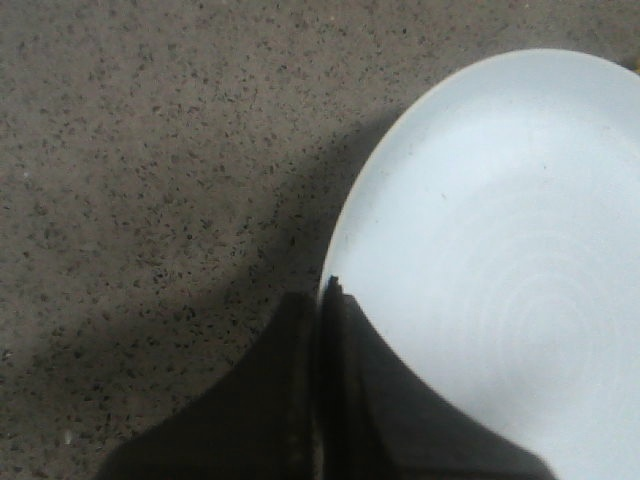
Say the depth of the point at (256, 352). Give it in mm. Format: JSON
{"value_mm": 91}
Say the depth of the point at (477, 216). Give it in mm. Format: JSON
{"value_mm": 173}
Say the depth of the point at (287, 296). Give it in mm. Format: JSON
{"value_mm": 118}
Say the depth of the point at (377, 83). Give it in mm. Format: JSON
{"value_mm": 226}
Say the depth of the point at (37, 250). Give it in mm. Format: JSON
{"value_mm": 171}
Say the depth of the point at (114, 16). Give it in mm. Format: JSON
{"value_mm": 208}
